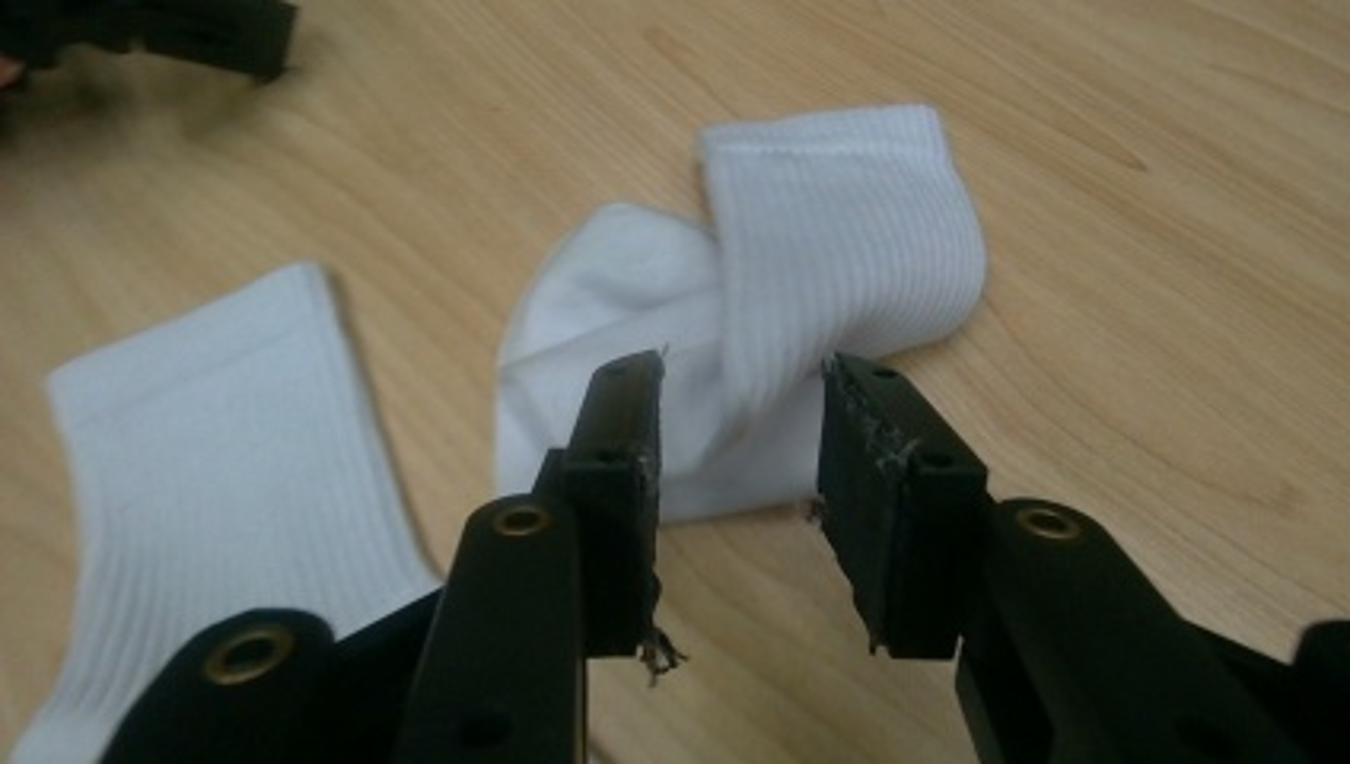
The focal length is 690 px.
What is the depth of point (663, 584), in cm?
15.4
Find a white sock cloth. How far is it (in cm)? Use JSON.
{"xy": [835, 265], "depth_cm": 15.5}
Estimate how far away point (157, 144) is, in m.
0.217
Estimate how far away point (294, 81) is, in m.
0.224
